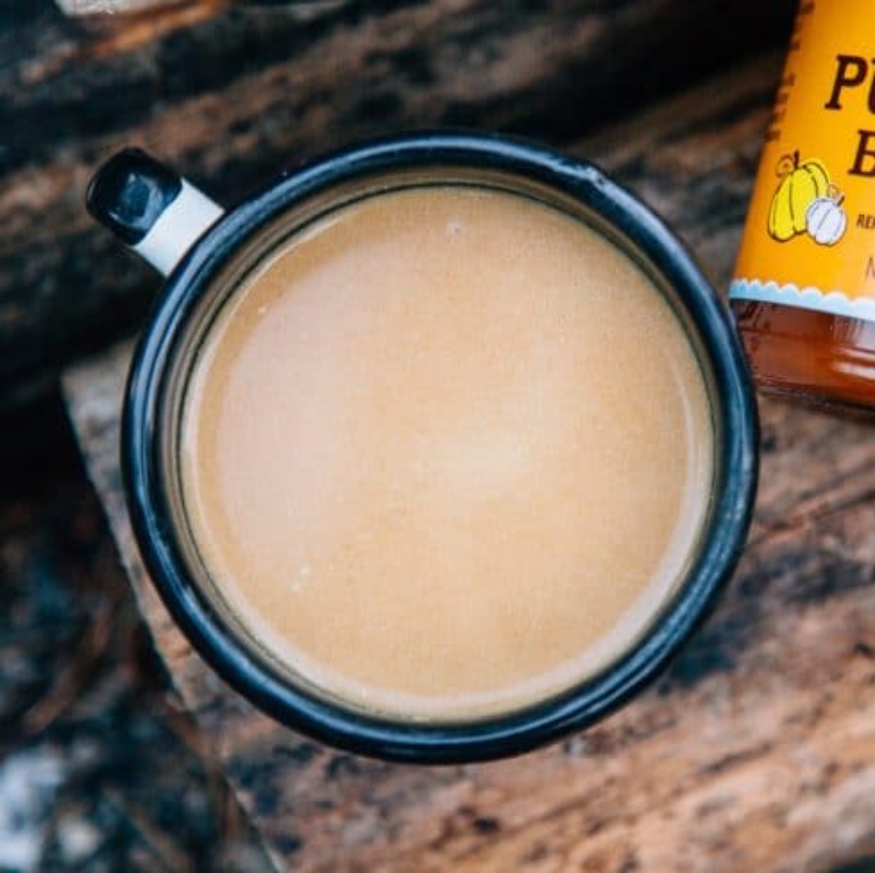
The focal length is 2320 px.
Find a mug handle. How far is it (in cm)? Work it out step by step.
Position in the image: (151, 208)
Edge pixels: (99, 170), (195, 240)
Size in the image = √((195 - 99)² + (240 - 170)²) = 119 px
Physical size ≈ 1.7 cm
Depth = focal length × physical size / size in the image = 2320 × 1.7 / 119 = 33.1 cm
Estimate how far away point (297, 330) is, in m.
0.346
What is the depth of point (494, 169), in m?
0.328
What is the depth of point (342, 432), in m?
0.344
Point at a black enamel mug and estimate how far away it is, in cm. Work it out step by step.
Position in the image: (292, 208)
Edge pixels: (93, 181), (695, 627)
Size in the image = √((695 - 93)² + (627 - 181)²) = 749 px
Physical size ≈ 10.6 cm
Depth = focal length × physical size / size in the image = 2320 × 10.6 / 749 = 32.8 cm
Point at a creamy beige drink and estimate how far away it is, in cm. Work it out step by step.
Position in the image: (446, 451)
Edge pixels: (285, 662), (607, 244)
Size in the image = √((607 - 285)² + (662 - 244)²) = 528 px
Physical size ≈ 7.8 cm
Depth = focal length × physical size / size in the image = 2320 × 7.8 / 528 = 34.3 cm
